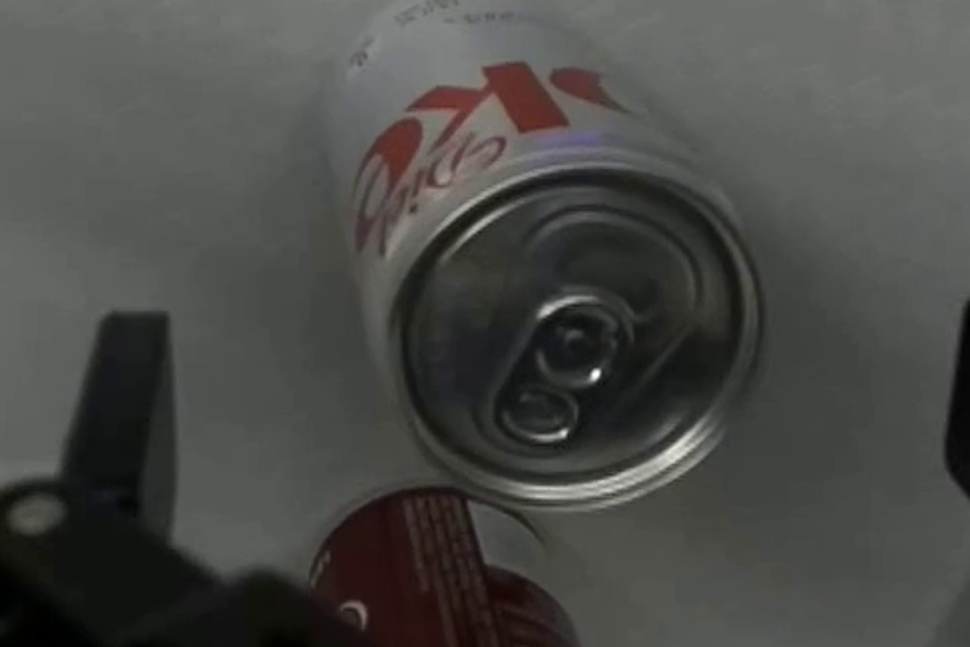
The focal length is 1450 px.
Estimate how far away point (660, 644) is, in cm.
35.4
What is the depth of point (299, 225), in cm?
30.7
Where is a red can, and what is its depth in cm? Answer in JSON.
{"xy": [431, 560], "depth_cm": 30.3}
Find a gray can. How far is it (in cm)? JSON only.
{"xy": [546, 251], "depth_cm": 19.7}
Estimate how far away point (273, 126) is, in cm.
29.9
